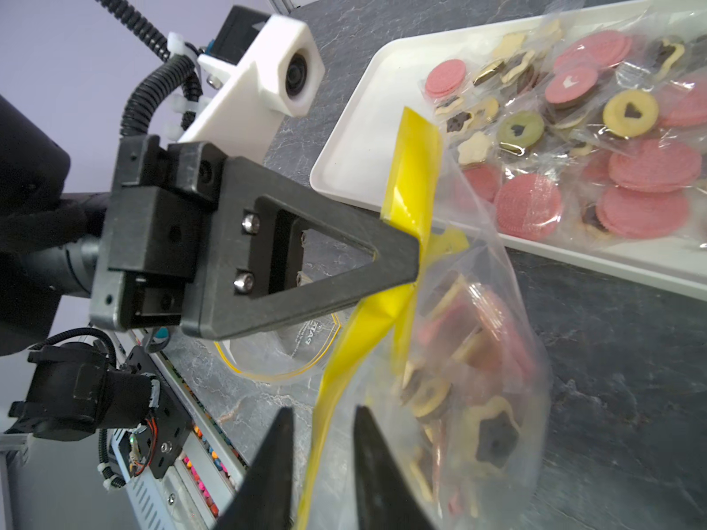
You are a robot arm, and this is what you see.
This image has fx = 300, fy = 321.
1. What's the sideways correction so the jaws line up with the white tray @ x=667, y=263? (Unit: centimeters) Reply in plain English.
The horizontal offset in the image from the tool tip to the white tray @ x=667, y=263 is 22.4 cm to the right.
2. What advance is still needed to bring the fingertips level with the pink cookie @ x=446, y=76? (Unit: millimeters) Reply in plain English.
The approach depth from the fingertips to the pink cookie @ x=446, y=76 is about 331 mm.
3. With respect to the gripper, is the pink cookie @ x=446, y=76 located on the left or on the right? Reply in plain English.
Compared with the jaws, the pink cookie @ x=446, y=76 is off to the right.
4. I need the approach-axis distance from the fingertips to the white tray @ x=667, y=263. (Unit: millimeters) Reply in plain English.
The forward distance from the fingertips along the gripper's axis to the white tray @ x=667, y=263 is 109 mm.
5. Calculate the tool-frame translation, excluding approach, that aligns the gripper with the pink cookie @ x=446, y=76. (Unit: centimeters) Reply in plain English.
In the gripper's frame, pointing the fingers straight at the pink cookie @ x=446, y=76 calls for a shift of 14.2 cm to the right and 10.9 cm up.
